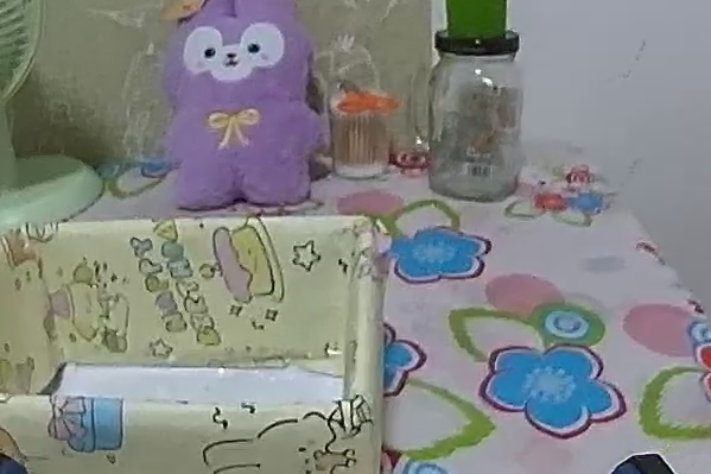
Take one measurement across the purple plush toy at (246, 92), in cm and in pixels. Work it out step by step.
True size: about 12.7 cm
Edges: (166, 97), (307, 89)
Size in pixels = sqrt((307 - 166)^2 + (97 - 89)^2) = 141 px
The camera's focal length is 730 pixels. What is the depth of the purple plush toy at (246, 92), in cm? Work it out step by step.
Distance from the camera = focal length * true size / size in pixels = 730 * 12.7 / 141 = 65.8 cm
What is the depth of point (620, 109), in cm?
72.2
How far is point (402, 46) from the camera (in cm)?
70.9
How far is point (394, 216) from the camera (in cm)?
60.4
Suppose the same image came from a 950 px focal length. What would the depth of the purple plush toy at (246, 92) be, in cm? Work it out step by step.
Distance from the camera = focal length * true size / size in pixels = 950 * 12.7 / 141 = 85.6 cm
